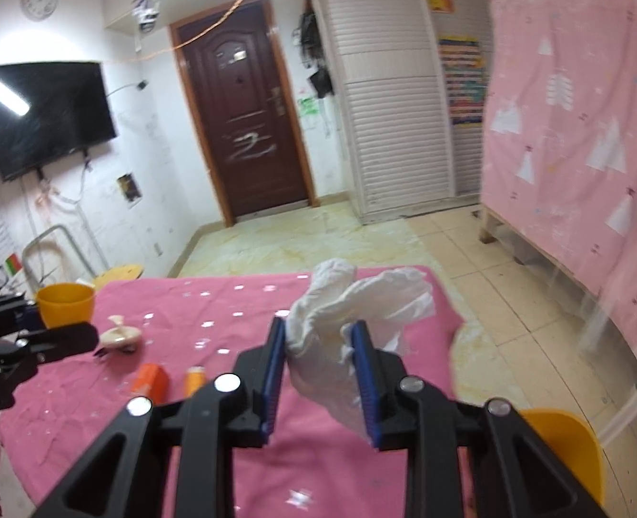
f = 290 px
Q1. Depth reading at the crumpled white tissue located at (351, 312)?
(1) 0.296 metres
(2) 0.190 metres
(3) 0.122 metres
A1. 3

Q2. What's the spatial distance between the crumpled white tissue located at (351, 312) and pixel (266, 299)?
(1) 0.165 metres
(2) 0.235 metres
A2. 2

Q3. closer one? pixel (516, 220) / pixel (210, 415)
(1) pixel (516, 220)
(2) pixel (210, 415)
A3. 2

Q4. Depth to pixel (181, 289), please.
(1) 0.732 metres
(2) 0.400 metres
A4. 2

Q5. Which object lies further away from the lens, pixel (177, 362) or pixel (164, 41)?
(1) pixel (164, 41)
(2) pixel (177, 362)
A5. 1

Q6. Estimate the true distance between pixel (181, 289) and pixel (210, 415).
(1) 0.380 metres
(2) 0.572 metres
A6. 1

